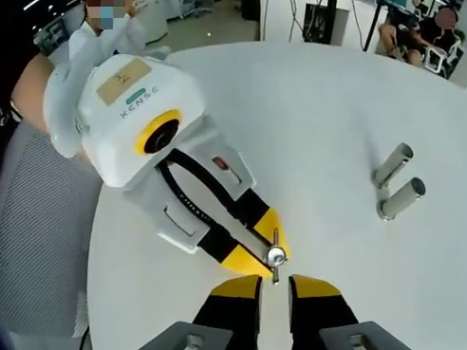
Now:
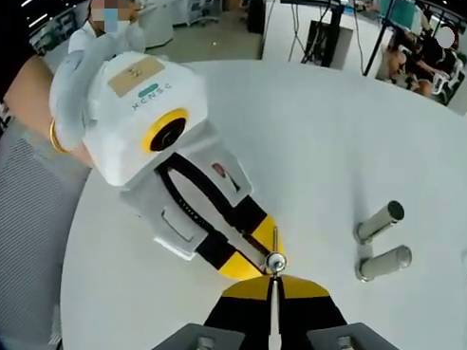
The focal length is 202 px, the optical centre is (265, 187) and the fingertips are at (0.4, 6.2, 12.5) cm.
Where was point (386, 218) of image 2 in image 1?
[399, 158]
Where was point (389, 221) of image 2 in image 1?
[401, 160]
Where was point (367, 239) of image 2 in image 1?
[384, 183]
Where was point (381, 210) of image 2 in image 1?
[392, 154]
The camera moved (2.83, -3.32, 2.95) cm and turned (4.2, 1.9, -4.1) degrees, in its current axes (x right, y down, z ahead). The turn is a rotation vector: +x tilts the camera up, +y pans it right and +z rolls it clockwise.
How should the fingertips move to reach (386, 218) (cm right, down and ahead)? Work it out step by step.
Same point in image 1: (399, 158)
Lens distortion: too large to triangulate
Estimated depth ≈ 15.0 cm
Right of the camera ≈ 10.5 cm
Down from the camera ≈ 2.7 cm
From the fingertips = (right, down, depth) − fingertips = (10.5, 2.7, 15.0) − (0.4, 6.2, 12.5) = (10.1, -3.5, 2.5) cm
Between the fingers? no
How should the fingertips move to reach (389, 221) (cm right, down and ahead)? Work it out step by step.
Same point in image 1: (401, 160)
Lens distortion: too large to triangulate
Estimated depth ≈ 14.8 cm
Right of the camera ≈ 10.7 cm
Down from the camera ≈ 2.9 cm
From the fingertips = (right, down, depth) − fingertips = (10.7, 2.9, 14.8) − (0.4, 6.2, 12.5) = (10.3, -3.3, 2.3) cm
Between the fingers? no
